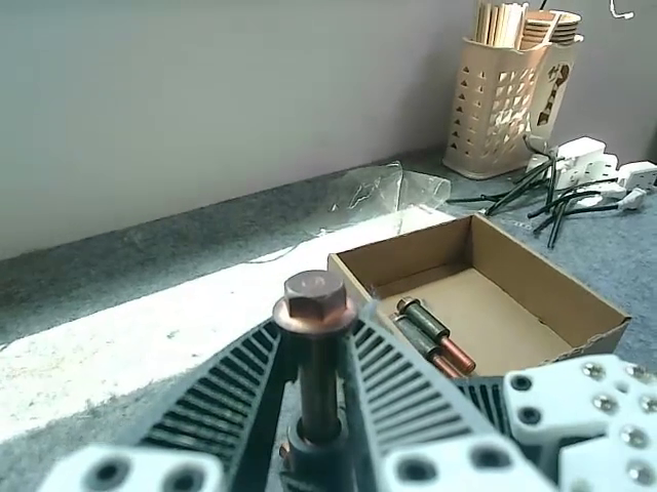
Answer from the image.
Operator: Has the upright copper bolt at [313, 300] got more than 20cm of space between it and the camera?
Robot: no
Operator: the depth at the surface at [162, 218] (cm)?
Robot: 45.8cm
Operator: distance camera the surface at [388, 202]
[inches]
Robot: 19.7in
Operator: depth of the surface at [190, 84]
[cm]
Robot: 44.5cm
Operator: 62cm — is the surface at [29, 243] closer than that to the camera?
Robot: yes
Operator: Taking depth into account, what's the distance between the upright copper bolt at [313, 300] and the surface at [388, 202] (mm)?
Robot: 408mm
